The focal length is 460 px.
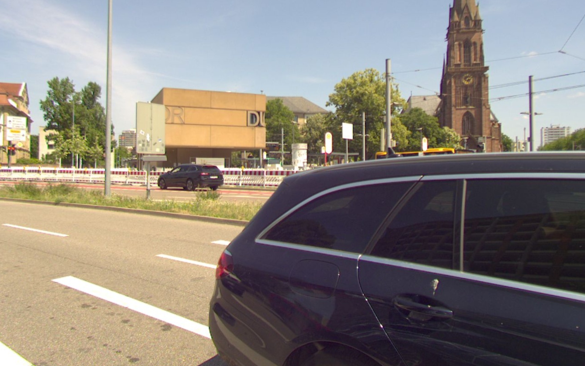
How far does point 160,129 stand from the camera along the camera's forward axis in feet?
49.1

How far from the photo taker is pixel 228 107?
39.0 m

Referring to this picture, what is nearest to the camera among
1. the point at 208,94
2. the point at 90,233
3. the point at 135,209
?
the point at 90,233

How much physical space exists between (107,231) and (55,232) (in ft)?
3.79

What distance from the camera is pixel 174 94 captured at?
3696cm

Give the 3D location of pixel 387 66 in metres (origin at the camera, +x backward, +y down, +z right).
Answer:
(-25.23, -6.28, 5.15)

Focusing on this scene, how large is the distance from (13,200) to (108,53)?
682 cm

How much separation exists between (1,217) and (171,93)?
26032 mm

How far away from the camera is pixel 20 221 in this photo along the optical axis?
11.4 metres

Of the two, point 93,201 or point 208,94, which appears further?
point 208,94

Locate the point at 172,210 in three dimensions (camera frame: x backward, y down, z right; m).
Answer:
(-12.60, 0.74, -3.41)

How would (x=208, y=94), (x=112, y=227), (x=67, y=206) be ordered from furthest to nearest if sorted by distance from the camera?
(x=208, y=94)
(x=67, y=206)
(x=112, y=227)

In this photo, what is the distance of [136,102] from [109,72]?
2.67 metres

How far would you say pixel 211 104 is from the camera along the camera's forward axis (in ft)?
126

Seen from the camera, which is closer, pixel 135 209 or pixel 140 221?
pixel 140 221

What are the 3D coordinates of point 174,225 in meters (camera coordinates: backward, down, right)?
(-10.34, 0.94, -2.72)

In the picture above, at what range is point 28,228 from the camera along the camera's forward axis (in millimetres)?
10198

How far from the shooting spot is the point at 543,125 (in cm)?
205

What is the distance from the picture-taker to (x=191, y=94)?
3758cm

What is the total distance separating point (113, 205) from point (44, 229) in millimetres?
3983

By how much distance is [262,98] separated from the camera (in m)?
40.3

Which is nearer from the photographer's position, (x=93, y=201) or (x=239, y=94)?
(x=93, y=201)

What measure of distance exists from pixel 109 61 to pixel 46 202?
211 inches
